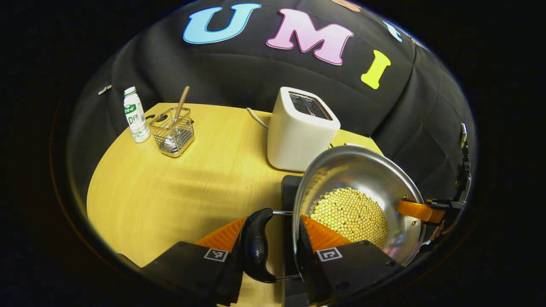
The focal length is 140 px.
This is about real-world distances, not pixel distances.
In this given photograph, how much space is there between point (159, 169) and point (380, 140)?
1175 mm

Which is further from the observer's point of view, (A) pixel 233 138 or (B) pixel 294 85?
(B) pixel 294 85

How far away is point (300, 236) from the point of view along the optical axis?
0.303 feet

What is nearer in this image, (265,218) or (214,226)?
(265,218)

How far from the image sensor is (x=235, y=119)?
1.532 ft

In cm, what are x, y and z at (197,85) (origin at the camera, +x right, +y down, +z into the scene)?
(-36.0, -37.0, 47.7)

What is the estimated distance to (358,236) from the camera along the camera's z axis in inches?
5.84

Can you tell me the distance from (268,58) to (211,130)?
0.416 metres

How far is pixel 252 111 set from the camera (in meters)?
0.541

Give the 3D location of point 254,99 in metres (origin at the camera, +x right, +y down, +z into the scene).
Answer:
(-0.104, -0.301, 0.594)

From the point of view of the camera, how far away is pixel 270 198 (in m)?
0.275

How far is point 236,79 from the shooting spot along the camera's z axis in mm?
502

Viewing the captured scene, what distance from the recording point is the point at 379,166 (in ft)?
0.658

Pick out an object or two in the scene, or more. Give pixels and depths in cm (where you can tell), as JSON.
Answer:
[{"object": "black induction cooktop", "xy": [289, 187], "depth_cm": 24.3}, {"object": "wire basket", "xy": [172, 132]}, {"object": "white toaster", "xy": [298, 132], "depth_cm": 24.2}, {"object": "steel pot", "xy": [362, 170], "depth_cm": 21.1}, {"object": "small bottle", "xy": [135, 114]}]

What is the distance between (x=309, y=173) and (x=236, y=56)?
1.971 feet

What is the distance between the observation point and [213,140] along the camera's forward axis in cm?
36.0

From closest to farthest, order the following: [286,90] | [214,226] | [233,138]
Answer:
[214,226] < [286,90] < [233,138]

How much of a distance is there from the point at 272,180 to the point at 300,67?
542mm
